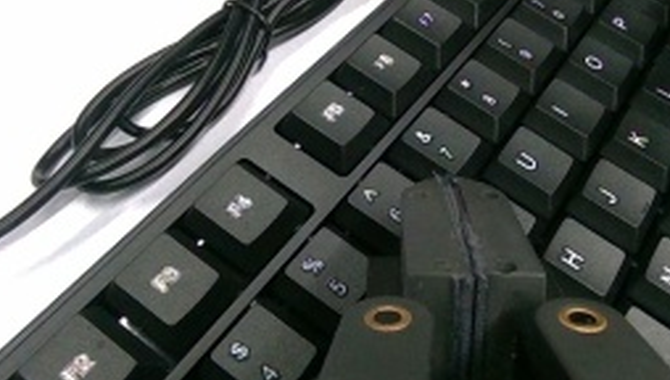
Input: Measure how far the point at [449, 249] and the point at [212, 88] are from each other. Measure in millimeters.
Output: Somewhere around 90 mm.
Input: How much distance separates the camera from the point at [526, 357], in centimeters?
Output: 6.6 cm from the camera.
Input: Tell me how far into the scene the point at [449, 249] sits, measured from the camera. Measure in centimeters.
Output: Roughly 7.6 cm from the viewpoint.
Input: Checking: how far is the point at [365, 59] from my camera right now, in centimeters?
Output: Roughly 13.4 cm from the viewpoint.
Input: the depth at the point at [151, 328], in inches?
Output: 4.1 in from the camera.
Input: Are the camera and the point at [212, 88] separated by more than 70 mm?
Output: Yep.
